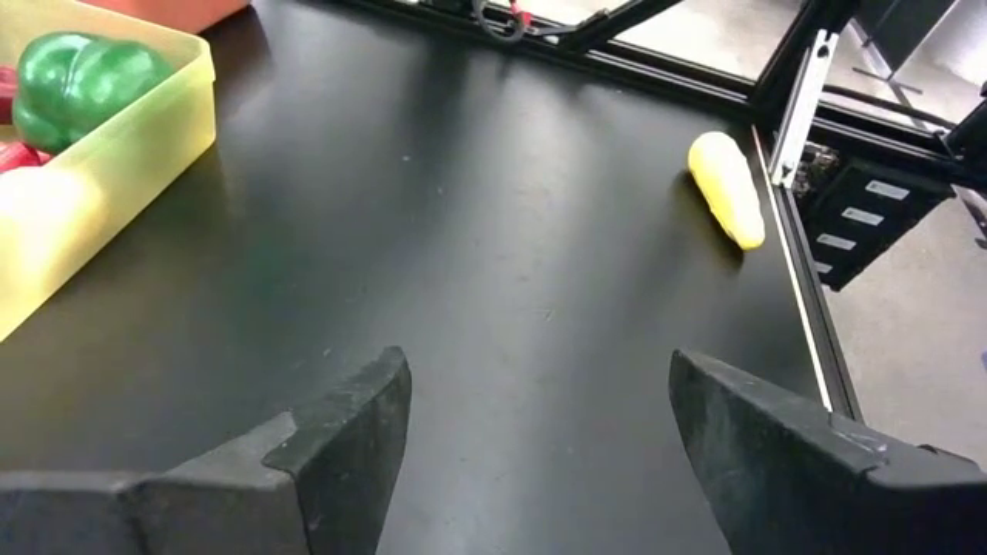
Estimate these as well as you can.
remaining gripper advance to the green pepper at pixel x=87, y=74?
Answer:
19.9 cm from the fingertips.
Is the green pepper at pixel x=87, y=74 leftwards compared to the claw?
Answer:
yes
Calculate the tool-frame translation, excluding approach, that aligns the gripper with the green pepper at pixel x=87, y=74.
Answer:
It's 23.8 cm left and 7.0 cm up.
